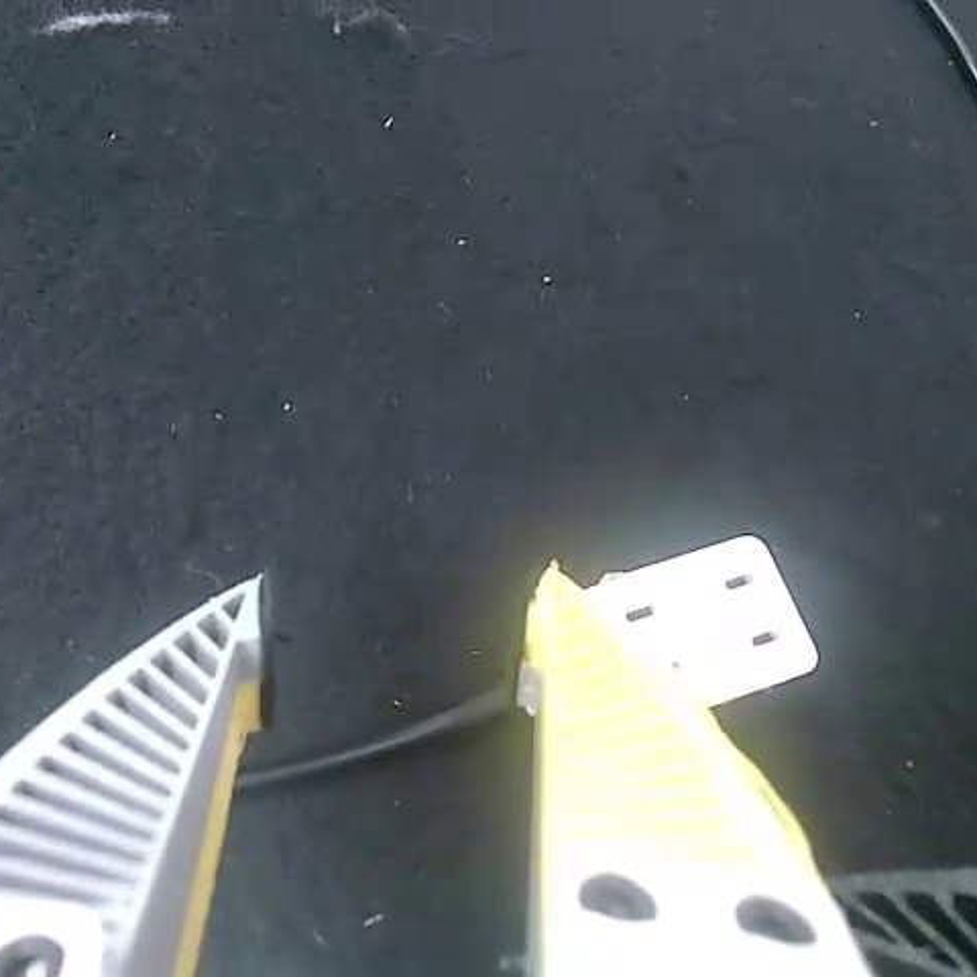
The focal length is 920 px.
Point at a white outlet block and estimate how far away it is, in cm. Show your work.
Pixel: (701, 613)
Edges: (683, 555), (731, 698)
Apparent size = sqrt((731 - 683)**2 + (698 - 555)**2) = 151 px
Actual size ~ 2.9 cm
Depth = focal length * actual size / apparent size = 920 * 2.9 / 151 = 17.7 cm
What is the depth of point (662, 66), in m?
0.273
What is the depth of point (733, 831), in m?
0.081
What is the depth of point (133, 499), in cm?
19.7
